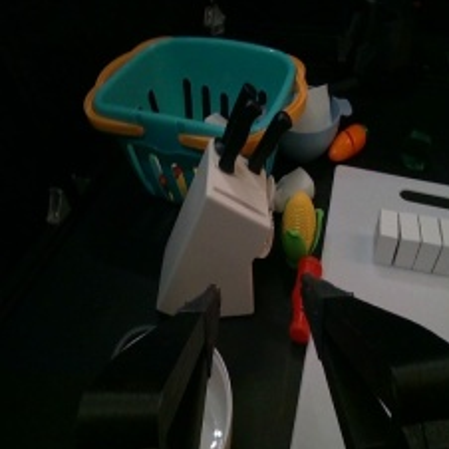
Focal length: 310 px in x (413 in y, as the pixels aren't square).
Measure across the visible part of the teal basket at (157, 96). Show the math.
True size ≈ 22.2 cm
Opposite edges: (125, 151), (260, 46)
Size in pixels = √((260 − 125)² + (151 − 46)²) = 171 px
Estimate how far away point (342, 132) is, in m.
0.502
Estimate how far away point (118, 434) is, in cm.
7.0
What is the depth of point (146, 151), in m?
0.385
